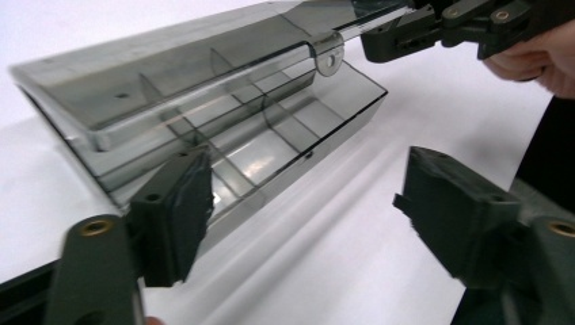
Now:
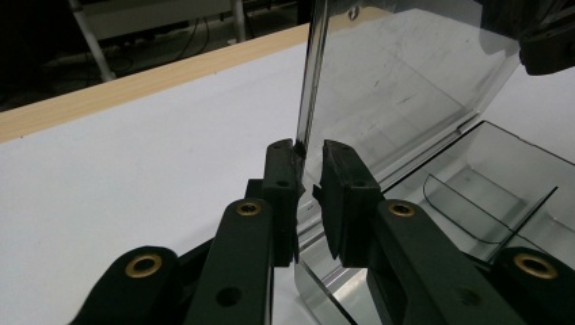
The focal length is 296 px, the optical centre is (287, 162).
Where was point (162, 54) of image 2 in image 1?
out of view
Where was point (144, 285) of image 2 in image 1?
on the gripper
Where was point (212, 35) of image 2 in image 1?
out of view
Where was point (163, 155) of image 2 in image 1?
out of view
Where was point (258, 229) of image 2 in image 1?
on the gripper
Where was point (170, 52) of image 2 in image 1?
out of view
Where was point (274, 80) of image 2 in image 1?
out of view
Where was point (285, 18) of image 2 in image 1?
out of view
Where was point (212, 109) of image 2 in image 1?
out of view
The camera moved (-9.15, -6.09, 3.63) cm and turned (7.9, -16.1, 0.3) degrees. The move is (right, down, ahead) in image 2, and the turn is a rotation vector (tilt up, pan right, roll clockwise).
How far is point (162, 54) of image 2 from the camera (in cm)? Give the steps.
In image 1: out of view, so can't triangulate
Estimated depth ≈ 169.0 cm
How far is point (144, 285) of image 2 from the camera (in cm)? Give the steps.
In image 1: it moves with the camera, so can't triangulate
Estimated depth ≈ 5.3 cm
